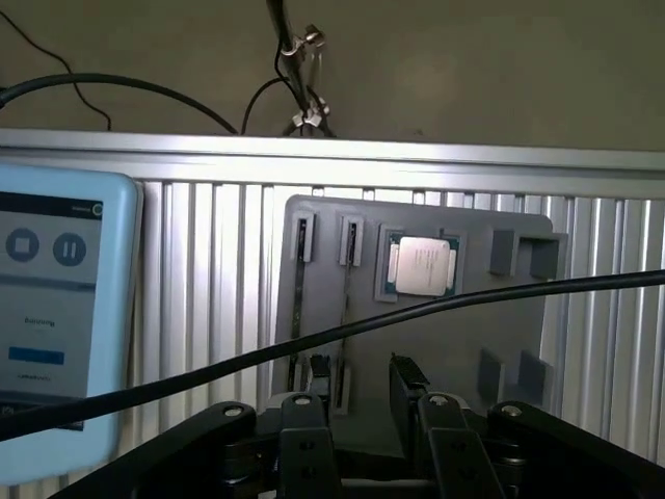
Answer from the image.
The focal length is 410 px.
From the image, the width of the square silver processor chip at column 421, row 269 is estimated at 4.8 cm.
